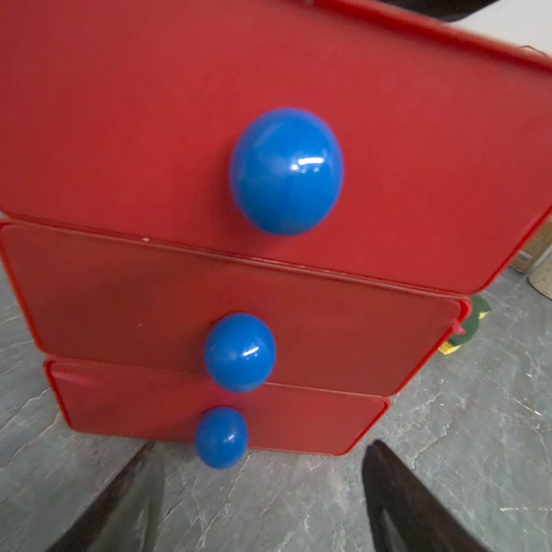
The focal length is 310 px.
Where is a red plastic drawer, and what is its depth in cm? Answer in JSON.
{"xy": [128, 401], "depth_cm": 17.4}
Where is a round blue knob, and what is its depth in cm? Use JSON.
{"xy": [287, 165], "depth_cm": 7.3}
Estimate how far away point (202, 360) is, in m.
0.151
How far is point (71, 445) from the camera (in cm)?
19.5
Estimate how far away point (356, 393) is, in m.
0.168
